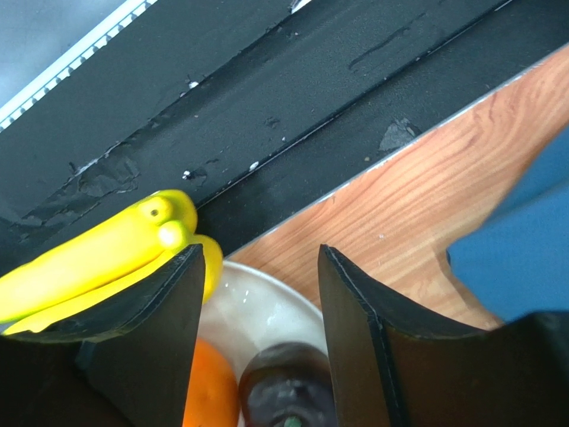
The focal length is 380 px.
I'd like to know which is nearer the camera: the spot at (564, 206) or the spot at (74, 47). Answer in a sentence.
The spot at (564, 206) is nearer the lens.
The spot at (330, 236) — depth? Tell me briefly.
About 0.241 m.
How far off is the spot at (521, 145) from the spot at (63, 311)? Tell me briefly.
0.260 m
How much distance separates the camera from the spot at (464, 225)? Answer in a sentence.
The camera is 0.232 m from the spot at (464, 225).
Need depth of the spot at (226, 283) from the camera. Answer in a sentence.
It's 0.242 m away.
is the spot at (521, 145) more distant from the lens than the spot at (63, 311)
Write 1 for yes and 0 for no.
1
